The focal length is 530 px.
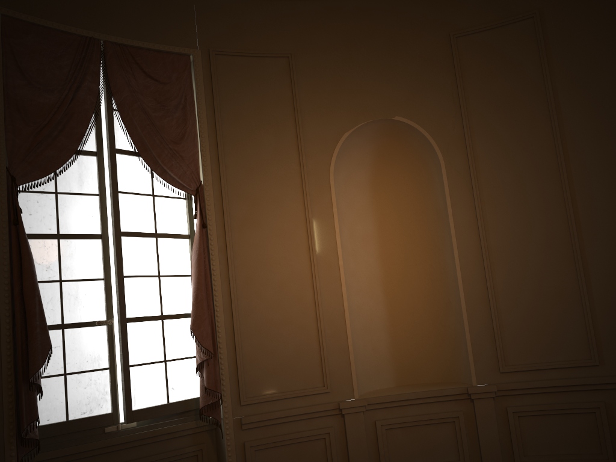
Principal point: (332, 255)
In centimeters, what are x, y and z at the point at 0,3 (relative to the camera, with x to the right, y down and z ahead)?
(-217, -165, 348)

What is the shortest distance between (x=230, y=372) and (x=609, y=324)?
2.82 metres

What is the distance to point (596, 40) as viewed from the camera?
4.07m

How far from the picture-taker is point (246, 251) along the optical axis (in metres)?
4.15

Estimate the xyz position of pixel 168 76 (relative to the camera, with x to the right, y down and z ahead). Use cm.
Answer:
(-127, -139, 412)

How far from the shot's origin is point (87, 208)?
3.83 metres

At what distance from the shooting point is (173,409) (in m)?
3.88

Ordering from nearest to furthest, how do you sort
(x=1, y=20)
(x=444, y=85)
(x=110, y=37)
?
(x=1, y=20) → (x=110, y=37) → (x=444, y=85)

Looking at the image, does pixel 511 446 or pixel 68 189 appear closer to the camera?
pixel 68 189

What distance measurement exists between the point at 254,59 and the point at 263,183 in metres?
1.06

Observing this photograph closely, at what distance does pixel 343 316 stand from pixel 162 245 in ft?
4.93

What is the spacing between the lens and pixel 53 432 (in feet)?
11.4

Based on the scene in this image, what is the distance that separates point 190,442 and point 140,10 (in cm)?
331

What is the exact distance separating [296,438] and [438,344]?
145 cm

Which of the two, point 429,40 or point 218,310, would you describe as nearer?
point 218,310

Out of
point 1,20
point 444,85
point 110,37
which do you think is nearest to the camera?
point 1,20

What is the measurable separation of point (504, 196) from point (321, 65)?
1.87 m

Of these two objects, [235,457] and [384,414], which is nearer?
[235,457]

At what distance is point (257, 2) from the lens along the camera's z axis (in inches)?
177

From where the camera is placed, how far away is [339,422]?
4.13 metres

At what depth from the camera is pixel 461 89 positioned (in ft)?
14.5

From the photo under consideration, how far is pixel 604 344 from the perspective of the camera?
12.9 feet

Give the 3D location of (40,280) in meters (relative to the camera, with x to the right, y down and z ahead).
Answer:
(-1.97, 0.16, 3.58)
